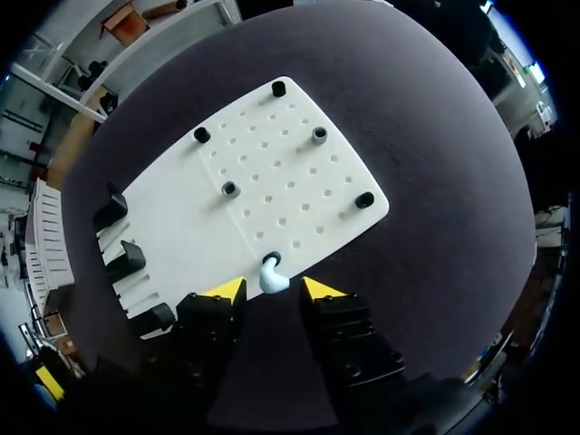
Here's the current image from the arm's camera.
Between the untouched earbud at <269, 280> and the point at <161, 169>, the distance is 14.6 cm.
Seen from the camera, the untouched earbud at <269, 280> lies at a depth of 10.5 cm.
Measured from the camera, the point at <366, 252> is 13.9 cm away.
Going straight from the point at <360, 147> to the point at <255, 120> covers 9.4 cm.
